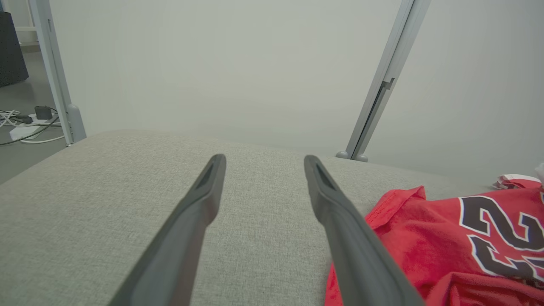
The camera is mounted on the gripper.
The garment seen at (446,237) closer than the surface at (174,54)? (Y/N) Y
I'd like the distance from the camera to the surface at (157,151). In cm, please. 33
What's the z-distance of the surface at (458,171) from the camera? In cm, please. 72
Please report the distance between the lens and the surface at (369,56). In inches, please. 22
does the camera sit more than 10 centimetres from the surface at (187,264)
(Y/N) N
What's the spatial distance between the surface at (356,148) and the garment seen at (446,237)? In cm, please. 56
